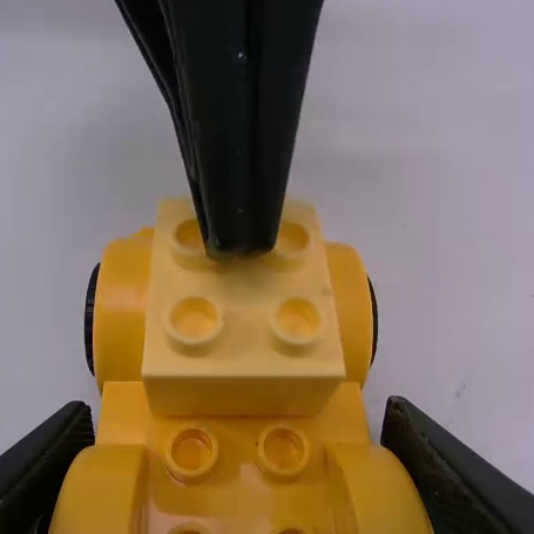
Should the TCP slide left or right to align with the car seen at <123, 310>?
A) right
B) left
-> B
